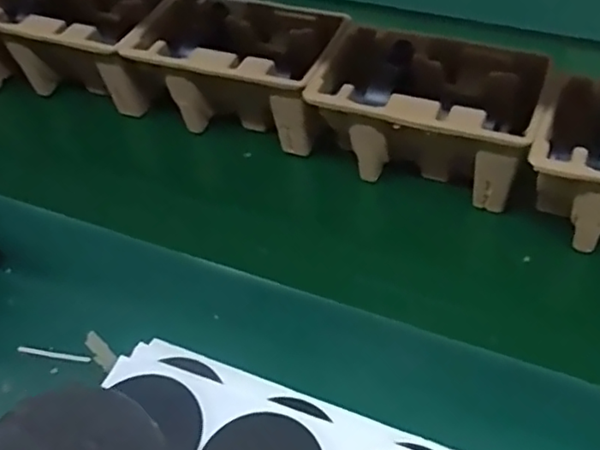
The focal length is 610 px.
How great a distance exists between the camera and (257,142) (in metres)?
0.732

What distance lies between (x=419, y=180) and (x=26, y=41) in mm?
487

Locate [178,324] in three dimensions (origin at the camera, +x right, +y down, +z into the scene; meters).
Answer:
(-0.110, 0.092, 0.565)

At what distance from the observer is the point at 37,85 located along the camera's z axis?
0.823 m

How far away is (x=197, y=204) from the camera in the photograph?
749mm

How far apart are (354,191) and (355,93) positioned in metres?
0.115

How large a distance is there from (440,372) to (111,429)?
1.011ft

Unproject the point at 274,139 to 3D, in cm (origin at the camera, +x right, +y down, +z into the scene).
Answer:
(-2.8, -10.0, 72.8)

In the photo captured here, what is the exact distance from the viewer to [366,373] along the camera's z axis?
21.69 inches

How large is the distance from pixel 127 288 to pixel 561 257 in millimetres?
424

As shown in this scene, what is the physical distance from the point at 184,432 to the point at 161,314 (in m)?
0.140

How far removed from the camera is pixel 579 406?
49.7 cm

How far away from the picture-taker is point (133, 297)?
585 millimetres

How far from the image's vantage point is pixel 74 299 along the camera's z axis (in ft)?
1.970

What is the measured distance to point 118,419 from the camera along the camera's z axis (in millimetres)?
336

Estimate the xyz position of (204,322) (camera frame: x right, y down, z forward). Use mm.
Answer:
(-86, 91, 562)

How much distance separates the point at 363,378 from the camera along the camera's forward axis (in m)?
0.551
